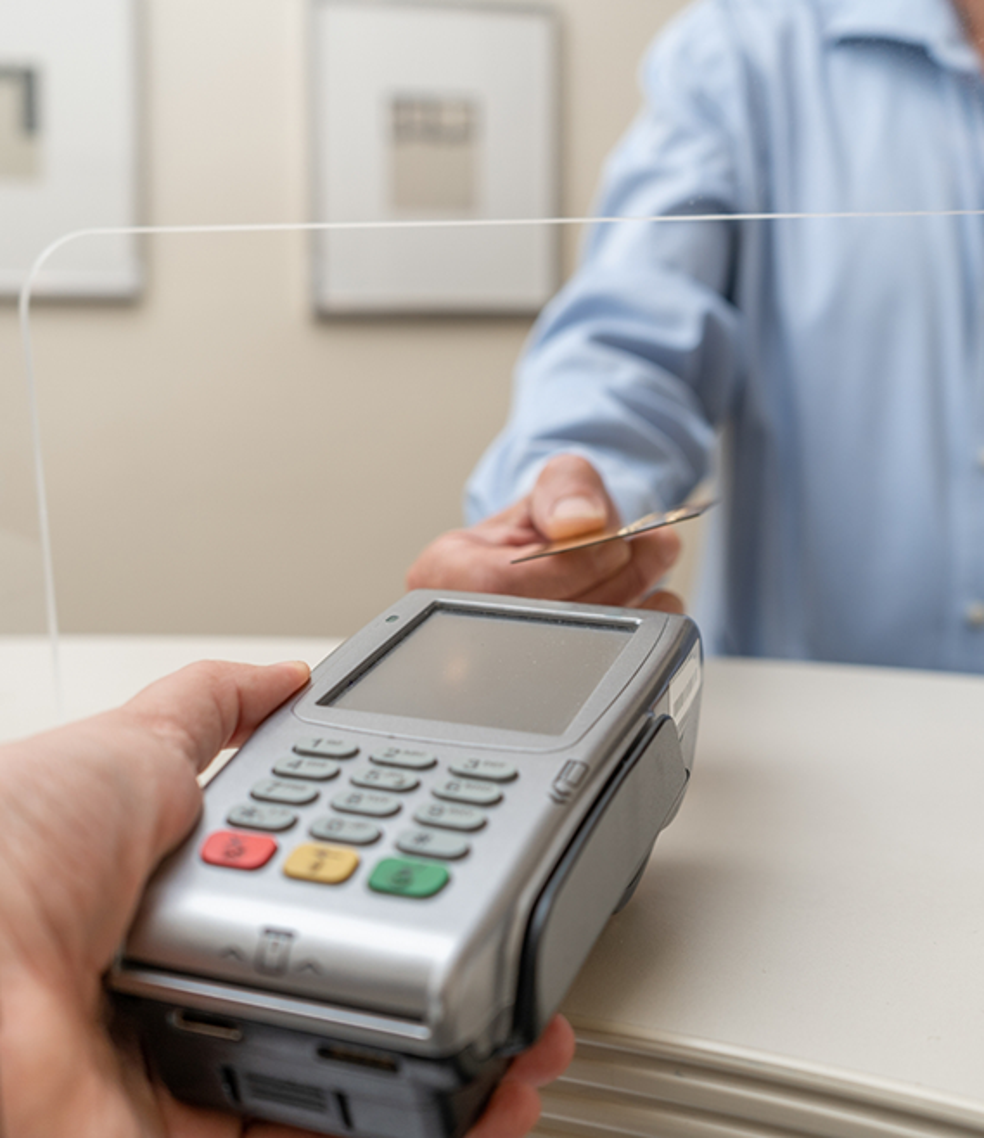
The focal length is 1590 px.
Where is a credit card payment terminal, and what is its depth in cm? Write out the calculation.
Position in the image: (410, 862)
Opposite edges: (187, 1100), (659, 613)
Size in the image = sqrt((659 - 187)**2 + (1100 - 613)**2) = 678 px
True size ~ 13.2 cm
Depth = focal length * true size / size in the image = 1590 * 13.2 / 678 = 31.0 cm
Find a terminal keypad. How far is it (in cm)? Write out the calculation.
Position in the image: (365, 815)
Opposite edges: (203, 846), (500, 801)
Size in the image = sqrt((500 - 203)**2 + (846 - 801)**2) = 300 px
True size ~ 6.1 cm
Depth = focal length * true size / size in the image = 1590 * 6.1 / 300 = 32.3 cm
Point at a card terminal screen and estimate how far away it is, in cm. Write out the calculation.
Position in the image: (490, 671)
Opposite edges: (324, 699), (618, 654)
Size in the image = sqrt((618 - 324)**2 + (699 - 654)**2) = 297 px
True size ~ 7.0 cm
Depth = focal length * true size / size in the image = 1590 * 7.0 / 297 = 37.5 cm
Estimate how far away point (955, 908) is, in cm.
38.3
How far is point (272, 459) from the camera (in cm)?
49.4
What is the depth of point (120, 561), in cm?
49.9
